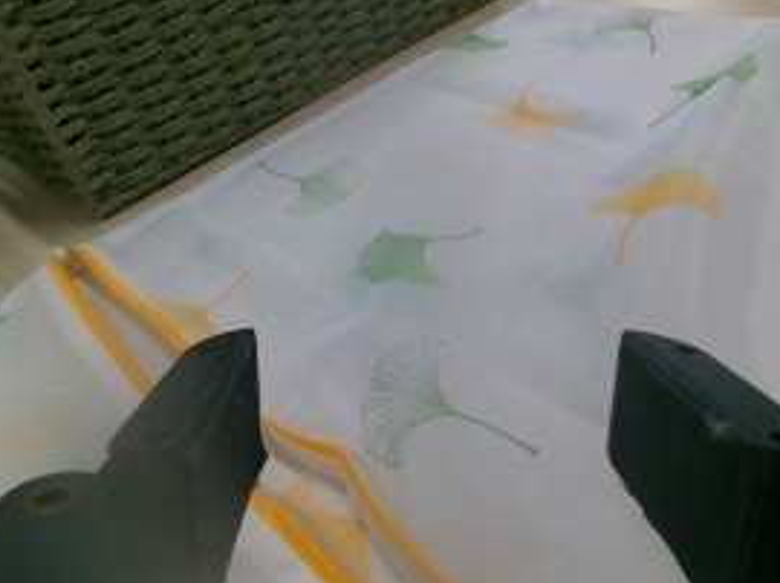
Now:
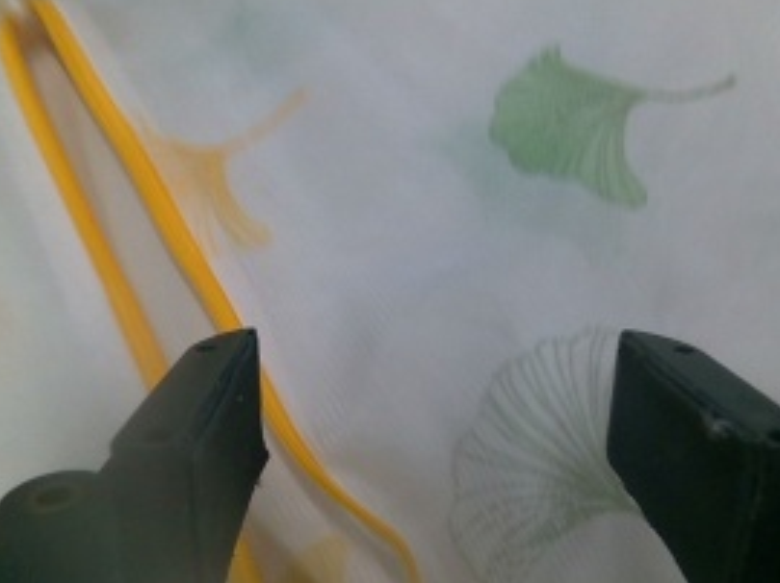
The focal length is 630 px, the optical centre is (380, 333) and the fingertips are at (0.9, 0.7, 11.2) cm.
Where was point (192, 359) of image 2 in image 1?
[188, 361]
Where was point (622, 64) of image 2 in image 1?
[427, 225]
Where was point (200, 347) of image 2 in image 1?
[197, 349]
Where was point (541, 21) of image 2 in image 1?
[375, 220]
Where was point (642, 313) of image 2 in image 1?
[452, 332]
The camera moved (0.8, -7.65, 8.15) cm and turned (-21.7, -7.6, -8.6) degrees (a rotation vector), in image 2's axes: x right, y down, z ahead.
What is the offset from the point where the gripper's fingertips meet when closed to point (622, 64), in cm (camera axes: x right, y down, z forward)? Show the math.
Match in image 1: (427, 225)
Lens distortion: small
Without the rotation = (427, 225) rotated by (21.7, 7.6, 8.6) degrees = (566, -40)
Shift in y = -40 − 64 = -104 px
Pixels from centre = -40 − 333 = -373 px
Depth = (focal length × move down − pixels from centre × move ahead) ÷ shift = (630 × (-7.65) − (-373) × 8.15) ÷ (-104) = (-4819.5 − (-3039.95)) ÷ (-104) = -1779.55 ÷ (-104) = 17.1 cm
Right of the camera = (x − centre x) × depth ÷ focal length = (622 − 380) × 17.1 ÷ 630 = 6.6 cm
Down from the camera = (y − centre y) × depth ÷ focal length = (64 − 333) × 17.1 ÷ 630 = -7.3 cm
Offset = (right, down, depth) − fingertips = (6.6, -7.3, 17.1) − (0.9, 0.7, 11.2) = (5.7, -8.0, 5.9) cm
If I closed now, would that point be between the fingertips? no
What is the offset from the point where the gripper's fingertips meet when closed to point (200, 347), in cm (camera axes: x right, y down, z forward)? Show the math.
Match in image 1: (197, 349)
Lens distortion: small
Without the rotation = (197, 349) rotated by (21.7, 7.6, 8.6) degrees = (294, 81)
Shift in y = 81 − 347 = -266 px
Pixels from centre = 81 − 333 = -252 px
Depth = (focal length × move down − pixels from centre × move ahead) ÷ shift = (630 × (-7.65) − (-252) × 8.15) ÷ (-266) = (-4819.5 − (-2053.8)) ÷ (-266) = -2765.7 ÷ (-266) = 10.4 cm
Right of the camera = (x − centre x) × depth ÷ focal length = (200 − 380) × 10.4 ÷ 630 = -3.0 cm
Down from the camera = (y − centre y) × depth ÷ focal length = (347 − 333) × 10.4 ÷ 630 = 0.2 cm
Offset = (right, down, depth) − fingertips = (-3.0, 0.2, 10.4) − (0.9, 0.7, 11.2) = (-3.9, -0.5, -0.8) cm
If I closed now, would that point be between the fingertips? maybe
